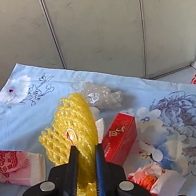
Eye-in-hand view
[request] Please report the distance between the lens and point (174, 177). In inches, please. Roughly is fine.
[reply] 7 inches
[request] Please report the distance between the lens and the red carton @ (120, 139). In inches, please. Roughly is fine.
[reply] 9 inches
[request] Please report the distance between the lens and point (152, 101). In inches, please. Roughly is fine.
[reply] 12 inches
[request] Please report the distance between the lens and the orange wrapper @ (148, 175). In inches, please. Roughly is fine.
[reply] 7 inches
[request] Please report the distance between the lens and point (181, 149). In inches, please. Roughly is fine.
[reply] 9 inches
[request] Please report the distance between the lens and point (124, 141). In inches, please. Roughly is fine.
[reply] 9 inches
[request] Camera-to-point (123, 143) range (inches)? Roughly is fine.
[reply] 9 inches
